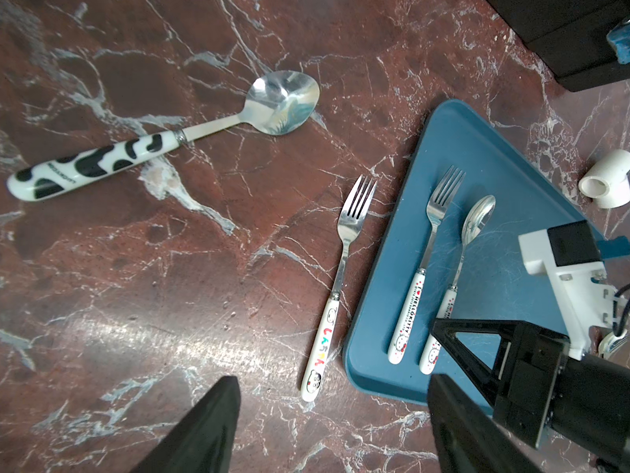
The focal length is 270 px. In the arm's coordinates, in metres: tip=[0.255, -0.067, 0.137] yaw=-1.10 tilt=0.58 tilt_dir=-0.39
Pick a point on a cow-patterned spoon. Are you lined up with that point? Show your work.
Cow-patterned spoon: at (119, 156)
Spot straight below the gripper: (262, 291)
Error right in the image ≈ -0.081 m
Error up in the image ≈ 0.088 m
Image right, in the arm's axes = (cos(yaw), sin(yaw)) = (cos(-1.10), sin(-1.10)) = (0.454, -0.891)
Image up, in the arm's axes = (-sin(yaw), cos(yaw)) = (0.891, 0.454)
Move = error right * image right + error up * image up = -0.081 * (0.454, -0.891) + 0.088 * (0.891, 0.454) = (0.042, 0.112) m
Target = tip + move = (0.255, -0.067) + (0.042, 0.112) = (0.297, 0.045) m
Distance to move = sqrt(0.042^2 + 0.112^2) = 0.120 m
Lined up (within 0.02 m)? 0.120 >= 0.02, so no
